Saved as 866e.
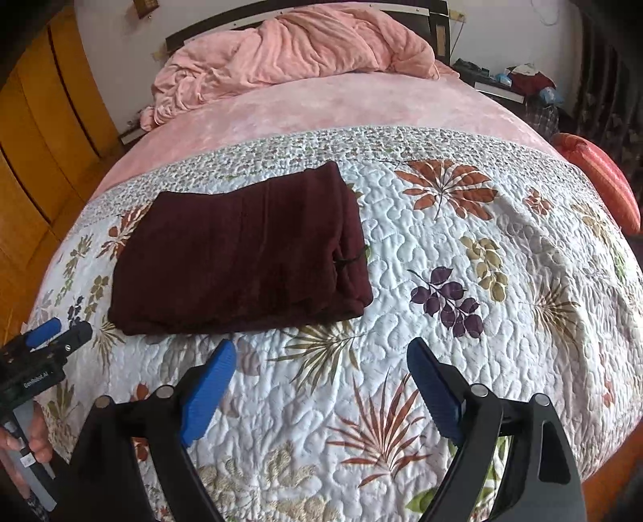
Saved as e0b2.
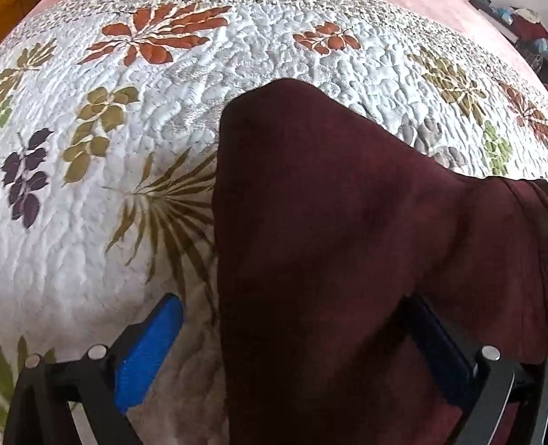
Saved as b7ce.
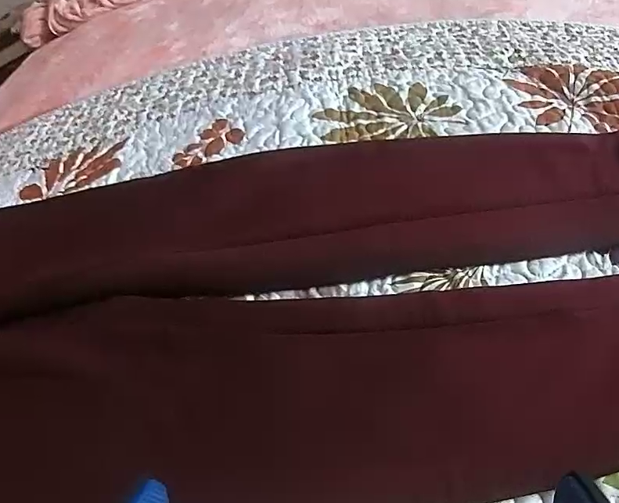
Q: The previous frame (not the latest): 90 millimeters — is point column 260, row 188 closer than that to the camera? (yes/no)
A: No
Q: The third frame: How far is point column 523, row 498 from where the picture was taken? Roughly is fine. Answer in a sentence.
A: It's about 220 millimeters away.
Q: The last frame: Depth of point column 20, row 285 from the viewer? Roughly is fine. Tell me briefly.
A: About 382 millimeters from the camera.
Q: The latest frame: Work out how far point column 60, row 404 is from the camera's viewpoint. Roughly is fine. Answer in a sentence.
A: Its depth is about 313 millimeters.
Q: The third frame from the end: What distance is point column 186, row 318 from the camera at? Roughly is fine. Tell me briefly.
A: Maybe 198 millimeters.
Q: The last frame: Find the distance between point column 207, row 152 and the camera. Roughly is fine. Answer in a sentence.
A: The camera is 491 millimeters from point column 207, row 152.
